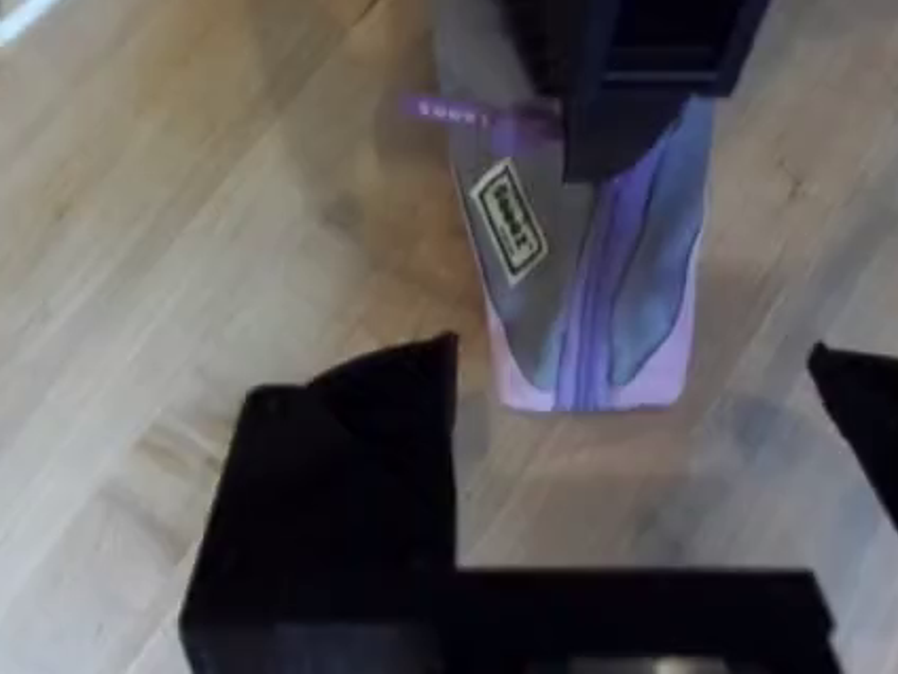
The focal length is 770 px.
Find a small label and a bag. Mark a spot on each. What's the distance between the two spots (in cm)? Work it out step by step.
Small label: at (496, 193), depth: about 25.6 cm
Bag: at (585, 246), depth: about 24.6 cm
Gap across the image: about 3.3 cm
Depth gap = 25.6 - 24.6 = 1.0 cm
Total distance = sqrt(gap across the image^2 + depth gap^2) = sqrt(3.3^2 + 1.0^2) = 3.4 cm
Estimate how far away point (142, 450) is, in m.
0.316
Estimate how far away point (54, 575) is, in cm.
30.5
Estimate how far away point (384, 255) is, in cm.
33.2
